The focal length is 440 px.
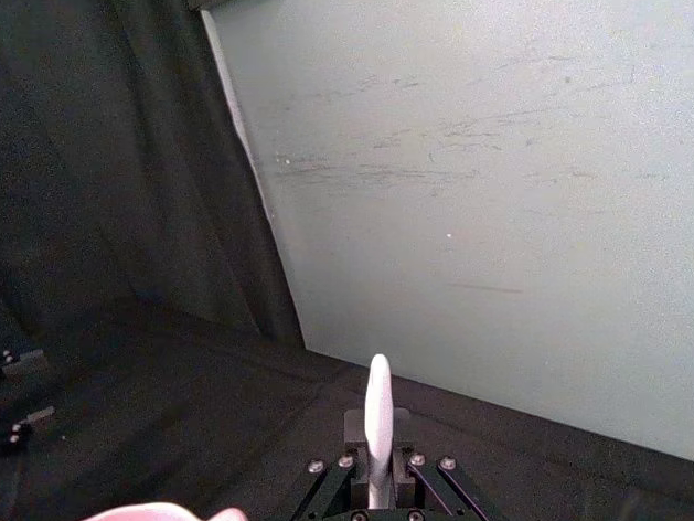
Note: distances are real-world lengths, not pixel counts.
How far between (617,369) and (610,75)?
415mm

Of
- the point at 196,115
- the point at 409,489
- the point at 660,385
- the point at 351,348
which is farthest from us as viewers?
the point at 351,348

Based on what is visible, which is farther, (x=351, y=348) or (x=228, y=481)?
(x=351, y=348)

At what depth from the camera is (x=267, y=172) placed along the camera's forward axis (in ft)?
2.97

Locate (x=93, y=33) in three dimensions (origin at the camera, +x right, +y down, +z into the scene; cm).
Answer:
(-43.1, -38.5, 73.0)

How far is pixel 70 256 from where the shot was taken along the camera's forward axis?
79.8cm

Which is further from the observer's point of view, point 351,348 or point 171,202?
point 351,348

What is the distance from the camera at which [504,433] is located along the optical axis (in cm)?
36.8

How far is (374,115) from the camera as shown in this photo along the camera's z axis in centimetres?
69.8

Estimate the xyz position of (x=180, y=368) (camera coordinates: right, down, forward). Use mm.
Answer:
(-222, 143, 577)

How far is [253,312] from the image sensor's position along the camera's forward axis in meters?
1.00

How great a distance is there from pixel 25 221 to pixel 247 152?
41.1 centimetres

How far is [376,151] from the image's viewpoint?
72.5 cm

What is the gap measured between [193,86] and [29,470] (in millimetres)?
662

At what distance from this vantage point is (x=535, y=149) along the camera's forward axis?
0.58m

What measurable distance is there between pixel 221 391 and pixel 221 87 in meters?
0.60

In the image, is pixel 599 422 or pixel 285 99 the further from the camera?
pixel 285 99

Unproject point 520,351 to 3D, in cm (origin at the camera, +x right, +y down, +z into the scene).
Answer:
(29.1, 15.3, 72.8)

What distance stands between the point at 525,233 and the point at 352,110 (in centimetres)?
33.8

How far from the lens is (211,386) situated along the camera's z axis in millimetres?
523

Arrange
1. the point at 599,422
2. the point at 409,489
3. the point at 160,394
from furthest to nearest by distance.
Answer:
the point at 599,422 → the point at 160,394 → the point at 409,489

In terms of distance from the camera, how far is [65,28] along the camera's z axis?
0.71 meters

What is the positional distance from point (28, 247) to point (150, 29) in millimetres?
442
